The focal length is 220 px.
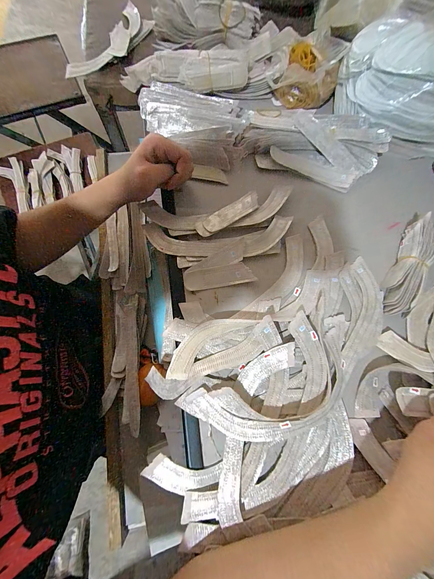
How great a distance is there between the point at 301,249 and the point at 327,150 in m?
0.172

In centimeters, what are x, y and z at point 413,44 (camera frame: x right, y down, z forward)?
(25.5, -31.9, 26.6)

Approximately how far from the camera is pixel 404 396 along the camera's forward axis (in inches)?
9.88

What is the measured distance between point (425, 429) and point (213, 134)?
1.441ft

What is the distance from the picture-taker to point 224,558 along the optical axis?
0.212 m

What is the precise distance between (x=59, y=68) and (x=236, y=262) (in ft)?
3.180

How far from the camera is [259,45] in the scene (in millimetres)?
345

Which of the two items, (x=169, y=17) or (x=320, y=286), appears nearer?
(x=320, y=286)

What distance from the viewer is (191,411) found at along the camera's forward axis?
0.847 feet

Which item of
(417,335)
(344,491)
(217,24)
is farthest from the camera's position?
(217,24)

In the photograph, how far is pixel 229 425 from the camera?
0.825 feet

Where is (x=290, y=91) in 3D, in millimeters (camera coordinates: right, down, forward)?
(124, -334, 348)

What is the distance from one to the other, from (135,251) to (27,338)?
0.210m

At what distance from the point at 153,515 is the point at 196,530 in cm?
11.8

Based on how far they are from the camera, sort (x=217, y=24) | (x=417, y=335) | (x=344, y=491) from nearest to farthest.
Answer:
(x=344, y=491) → (x=417, y=335) → (x=217, y=24)

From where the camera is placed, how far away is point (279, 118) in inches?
13.44

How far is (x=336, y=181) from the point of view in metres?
0.336

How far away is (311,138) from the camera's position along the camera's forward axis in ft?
1.073

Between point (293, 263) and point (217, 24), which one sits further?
point (217, 24)

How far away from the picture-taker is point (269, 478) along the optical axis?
0.800ft

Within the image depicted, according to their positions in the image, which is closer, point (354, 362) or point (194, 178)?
point (354, 362)

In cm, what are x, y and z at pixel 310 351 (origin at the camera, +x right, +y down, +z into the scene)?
(11.4, 7.3, 26.4)

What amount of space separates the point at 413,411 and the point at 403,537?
0.118m
